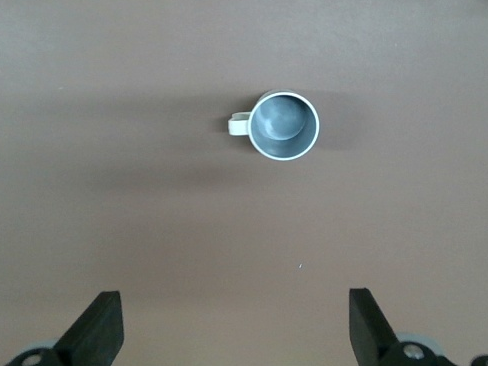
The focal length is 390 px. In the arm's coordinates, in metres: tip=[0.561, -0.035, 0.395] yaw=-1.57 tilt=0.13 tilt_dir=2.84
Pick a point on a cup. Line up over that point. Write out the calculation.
Cup: at (281, 125)
Where the gripper would land: (261, 135)
Offset right in the picture ≈ 0.027 m
Offset up in the picture ≈ 0.007 m
Picture right, in the arm's axes = (cos(yaw), sin(yaw)) = (cos(-1.57), sin(-1.57)) = (0.001, -1.000)
Picture up, in the arm's axes = (-sin(yaw), cos(yaw)) = (1.000, 0.001)
Move = offset right · picture right + offset up · picture up = 0.027 · (0.001, -1.000) + 0.007 · (1.000, 0.001) = (0.007, -0.027) m
New position = tip + move = (0.561, -0.035) + (0.007, -0.027) = (0.568, -0.062) m
Length of the move = √(0.007² + (-0.027)²) = 0.028 m
Lined up already (within 0.02 m)? 0.028 ≥ 0.02, so no
